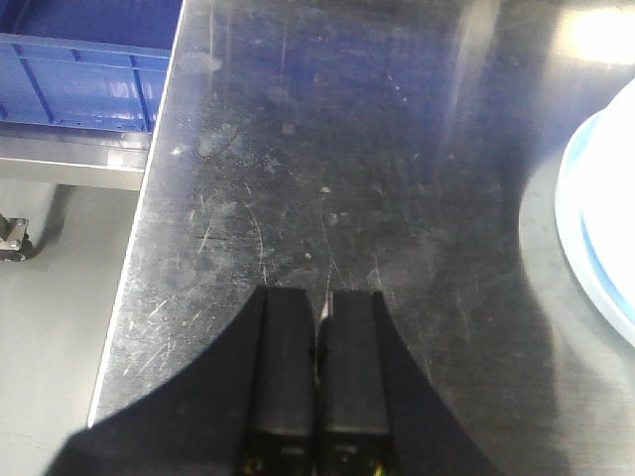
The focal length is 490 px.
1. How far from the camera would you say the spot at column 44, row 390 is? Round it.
94 centimeters
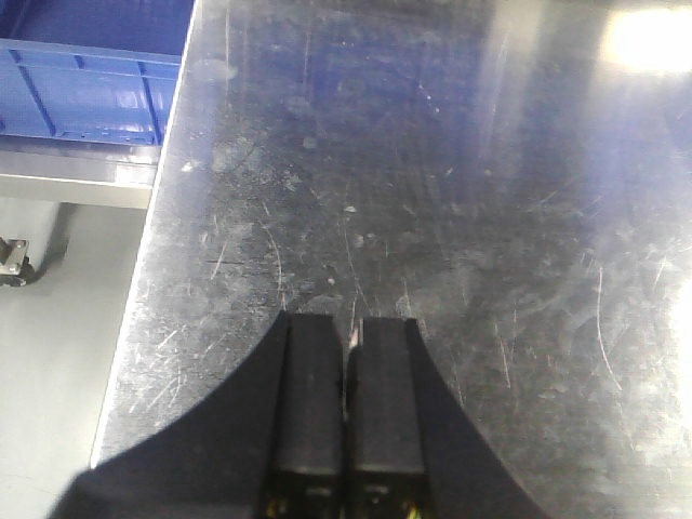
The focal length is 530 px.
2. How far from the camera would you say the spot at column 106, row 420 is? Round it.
22 centimeters
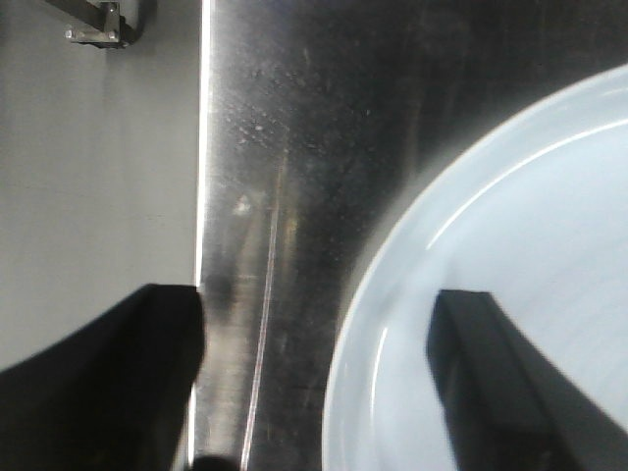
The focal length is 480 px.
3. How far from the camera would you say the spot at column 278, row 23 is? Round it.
14 centimeters
